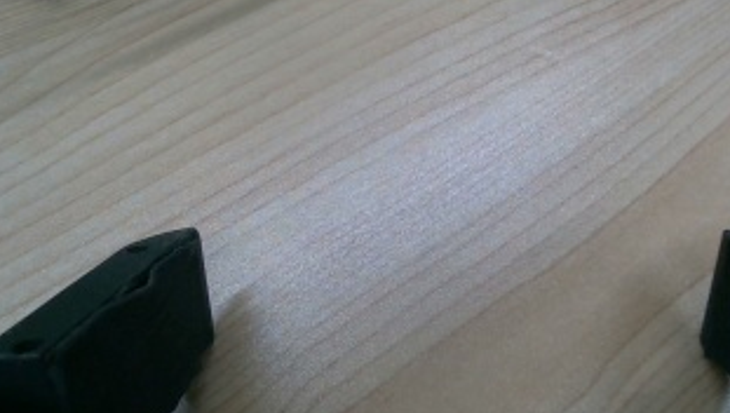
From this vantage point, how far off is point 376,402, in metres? It's roughly 0.093 m from the lens.
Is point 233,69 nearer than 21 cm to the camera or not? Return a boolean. True
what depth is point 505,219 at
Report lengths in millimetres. The camera is 108 mm from point 505,219.
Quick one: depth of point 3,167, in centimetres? Roughly 12.1 cm.
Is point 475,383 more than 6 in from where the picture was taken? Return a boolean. False
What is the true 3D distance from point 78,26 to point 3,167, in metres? My estimate is 0.044 m.
